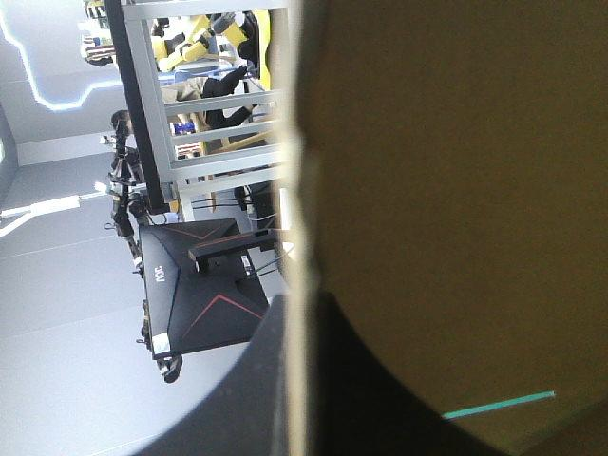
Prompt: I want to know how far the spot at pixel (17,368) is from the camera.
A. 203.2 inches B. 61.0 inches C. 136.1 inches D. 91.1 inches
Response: D.

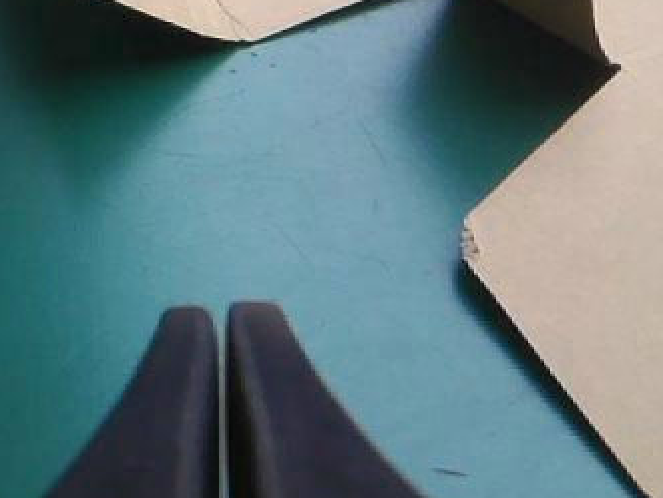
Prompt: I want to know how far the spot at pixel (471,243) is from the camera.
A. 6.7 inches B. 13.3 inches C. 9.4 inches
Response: B.

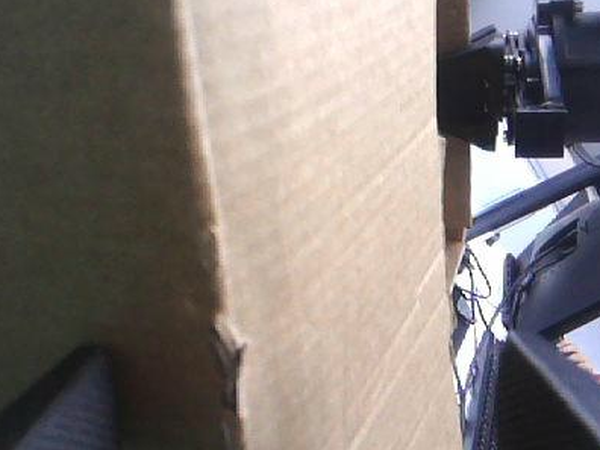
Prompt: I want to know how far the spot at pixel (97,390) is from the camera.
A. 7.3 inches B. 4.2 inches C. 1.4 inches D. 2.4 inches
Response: B.

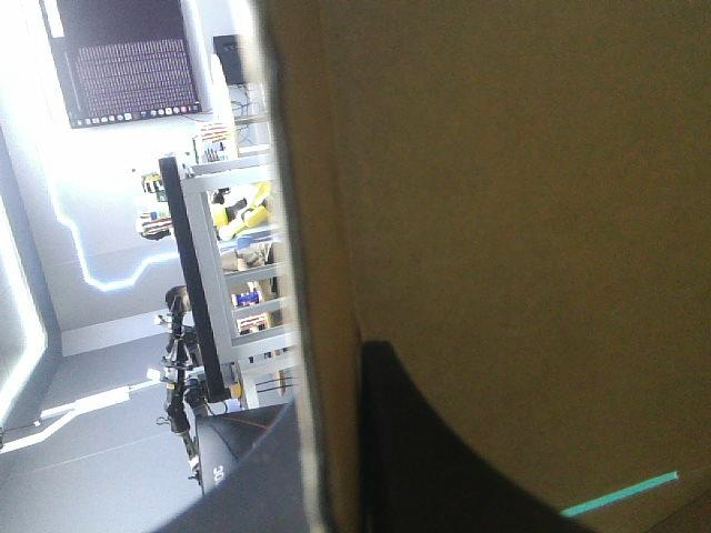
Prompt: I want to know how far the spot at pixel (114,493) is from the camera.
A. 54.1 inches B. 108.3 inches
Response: B.

